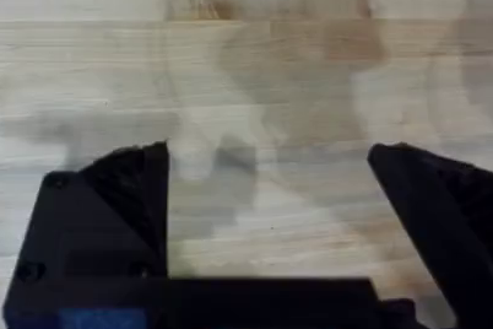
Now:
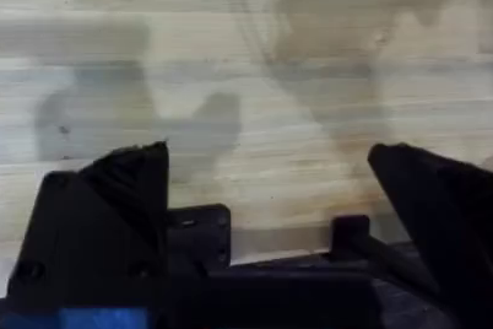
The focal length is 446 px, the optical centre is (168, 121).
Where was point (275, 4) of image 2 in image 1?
[296, 94]
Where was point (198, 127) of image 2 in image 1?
[230, 212]
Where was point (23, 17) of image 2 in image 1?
[69, 118]
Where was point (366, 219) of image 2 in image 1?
[410, 303]
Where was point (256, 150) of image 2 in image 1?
[289, 233]
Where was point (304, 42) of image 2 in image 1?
[327, 127]
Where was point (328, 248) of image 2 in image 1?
out of view
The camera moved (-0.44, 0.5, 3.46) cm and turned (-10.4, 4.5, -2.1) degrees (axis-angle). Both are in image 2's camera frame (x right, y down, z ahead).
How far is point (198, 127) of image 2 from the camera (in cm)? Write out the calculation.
In image 1: (230, 212)
Lens distortion: small
Corrected for the turn = (230, 212) rotated by (10.4, -4.5, 2.1) degrees = (192, 131)
Parallax in x = 192 − 198 = -6 px, too small to triangulate
Depth by eye ≈ 45.2 cm
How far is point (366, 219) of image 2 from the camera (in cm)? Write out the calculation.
In image 1: (410, 303)
Lens distortion: small
Corrected for the turn = (410, 303) rotated by (10.4, -4.5, 2.1) degrees = (350, 217)
Parallax in x = 350 − 366 = -16 px
Pixels from centre = 350 − 168 = 182 px
Depth = (focal length × move right − pixels from centre × move ahead) ÷ parallax = (446 × (-0.44) − 182 × 3.46) ÷ (-16) = (-196.24 − 629.72) ÷ (-16) = -825.96 ÷ (-16) = 51.6 cm
